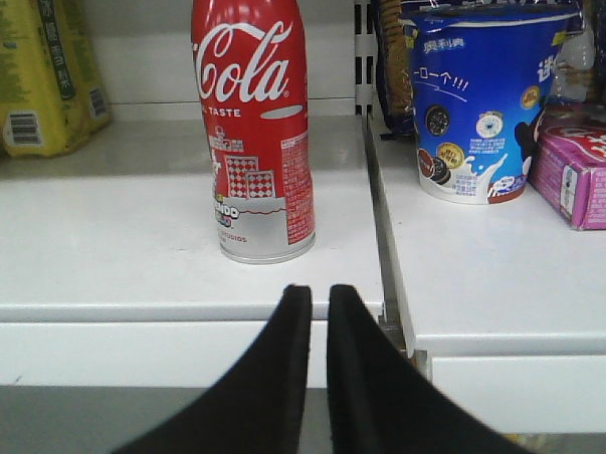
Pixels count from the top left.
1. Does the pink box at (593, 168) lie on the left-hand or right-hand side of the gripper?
Right.
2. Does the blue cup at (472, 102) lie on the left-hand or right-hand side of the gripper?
Right.
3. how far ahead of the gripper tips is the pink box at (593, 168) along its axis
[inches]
5.5 inches.
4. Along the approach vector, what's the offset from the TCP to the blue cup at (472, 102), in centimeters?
17.2 centimeters.
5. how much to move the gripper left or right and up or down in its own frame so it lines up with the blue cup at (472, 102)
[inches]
Right: 3.3 inches, then up: 0.8 inches.
